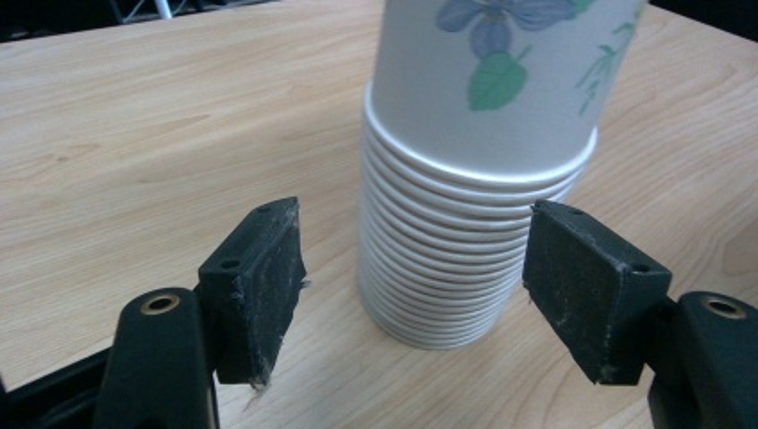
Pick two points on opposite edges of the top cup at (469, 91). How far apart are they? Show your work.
Actual size: about 6.1 cm
Endpoints: (370, 91), (608, 91)
Size in the image = 608 - 370 = 238 px
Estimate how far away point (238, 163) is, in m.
0.248
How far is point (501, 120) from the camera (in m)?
0.089
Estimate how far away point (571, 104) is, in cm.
8.8
